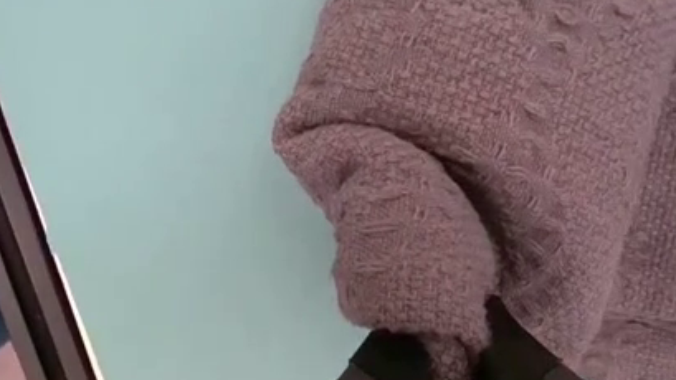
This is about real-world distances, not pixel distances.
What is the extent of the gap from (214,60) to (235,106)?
0.015 meters

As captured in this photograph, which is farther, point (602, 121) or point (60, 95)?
point (60, 95)

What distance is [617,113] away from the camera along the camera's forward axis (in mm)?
120

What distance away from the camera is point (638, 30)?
12.0 cm

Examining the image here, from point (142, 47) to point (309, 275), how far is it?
0.278 ft

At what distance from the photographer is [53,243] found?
0.172 m

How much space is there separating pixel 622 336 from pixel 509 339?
9.1cm

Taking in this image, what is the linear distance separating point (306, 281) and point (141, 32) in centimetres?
9.0

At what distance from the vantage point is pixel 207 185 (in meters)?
0.165

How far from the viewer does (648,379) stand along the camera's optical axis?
0.146 m

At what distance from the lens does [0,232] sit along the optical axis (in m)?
0.176

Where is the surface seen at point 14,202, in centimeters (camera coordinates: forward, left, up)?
(17.3, 10.1, -0.4)

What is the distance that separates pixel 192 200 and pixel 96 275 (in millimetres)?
40

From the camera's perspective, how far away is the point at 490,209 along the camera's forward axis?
111mm

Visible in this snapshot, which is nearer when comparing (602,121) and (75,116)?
(602,121)

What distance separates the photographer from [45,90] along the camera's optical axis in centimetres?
17.0

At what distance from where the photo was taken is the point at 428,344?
8.0 centimetres

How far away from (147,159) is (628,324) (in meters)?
0.153

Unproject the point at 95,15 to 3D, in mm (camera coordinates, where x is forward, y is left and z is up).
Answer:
(167, 72, 52)

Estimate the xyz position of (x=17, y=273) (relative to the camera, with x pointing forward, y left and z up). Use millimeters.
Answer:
(177, 103, -27)

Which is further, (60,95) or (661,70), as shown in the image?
(60,95)
